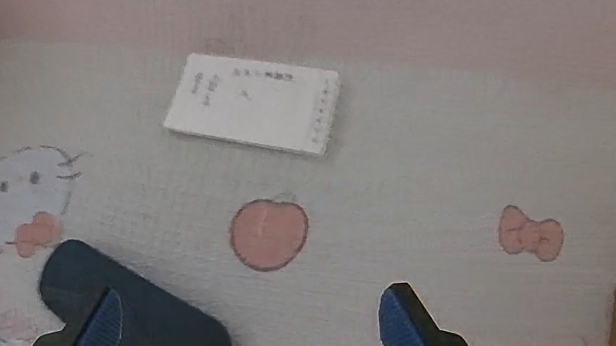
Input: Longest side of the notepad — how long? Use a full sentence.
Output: The object referred to as the notepad is roughly 13.5 centimetres long.
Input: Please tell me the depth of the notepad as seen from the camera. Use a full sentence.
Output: The photo places the notepad at a depth of 34.7 centimetres.
